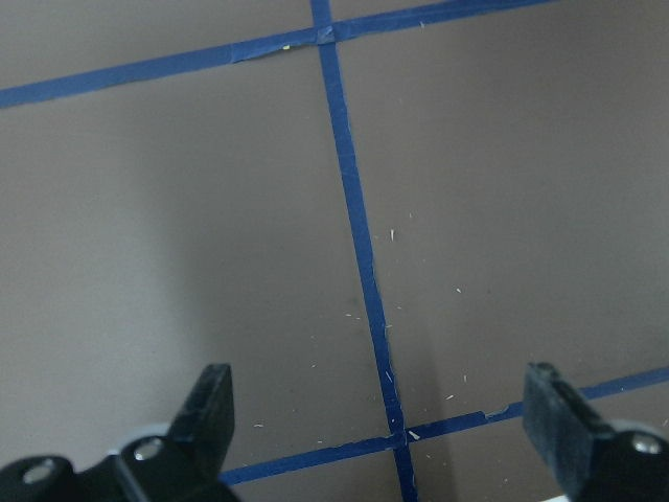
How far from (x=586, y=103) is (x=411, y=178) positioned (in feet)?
0.355

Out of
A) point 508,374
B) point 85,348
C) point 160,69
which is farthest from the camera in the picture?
point 508,374

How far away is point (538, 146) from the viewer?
0.910ft

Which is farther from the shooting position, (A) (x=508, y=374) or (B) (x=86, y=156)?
(A) (x=508, y=374)

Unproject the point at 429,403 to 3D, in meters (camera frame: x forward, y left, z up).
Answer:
(0.297, -0.052, -0.093)

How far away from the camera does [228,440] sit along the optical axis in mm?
138

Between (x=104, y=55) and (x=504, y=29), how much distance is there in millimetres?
213

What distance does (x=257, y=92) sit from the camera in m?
0.261

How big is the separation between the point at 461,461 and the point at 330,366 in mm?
104

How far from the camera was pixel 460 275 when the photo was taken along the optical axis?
286 millimetres

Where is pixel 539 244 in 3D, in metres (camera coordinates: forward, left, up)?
(0.287, -0.116, 0.003)

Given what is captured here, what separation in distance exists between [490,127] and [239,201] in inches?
5.74

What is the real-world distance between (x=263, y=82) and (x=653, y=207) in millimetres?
237

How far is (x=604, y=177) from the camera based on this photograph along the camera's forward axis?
0.283m

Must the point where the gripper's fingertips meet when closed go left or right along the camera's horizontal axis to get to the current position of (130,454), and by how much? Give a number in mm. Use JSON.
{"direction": "left", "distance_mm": 53}

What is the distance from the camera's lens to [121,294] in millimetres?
273

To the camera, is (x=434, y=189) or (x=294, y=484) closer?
(x=434, y=189)

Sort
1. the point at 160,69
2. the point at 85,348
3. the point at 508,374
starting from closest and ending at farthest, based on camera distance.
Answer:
the point at 160,69, the point at 85,348, the point at 508,374

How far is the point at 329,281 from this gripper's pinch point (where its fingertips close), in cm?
12.4

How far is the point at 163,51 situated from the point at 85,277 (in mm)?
129

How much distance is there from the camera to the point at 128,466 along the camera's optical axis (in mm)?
93

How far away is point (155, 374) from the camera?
11.08 inches

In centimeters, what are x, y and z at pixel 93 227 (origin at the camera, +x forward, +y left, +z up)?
(26.6, 13.6, 1.2)

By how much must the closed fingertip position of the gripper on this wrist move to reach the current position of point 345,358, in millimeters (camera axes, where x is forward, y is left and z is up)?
(129, 10, -25)

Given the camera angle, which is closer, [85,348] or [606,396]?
[85,348]

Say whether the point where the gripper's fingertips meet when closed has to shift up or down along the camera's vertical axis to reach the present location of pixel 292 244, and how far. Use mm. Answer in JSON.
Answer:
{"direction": "up", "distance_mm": 42}

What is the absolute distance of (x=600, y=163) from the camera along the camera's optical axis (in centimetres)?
28.2
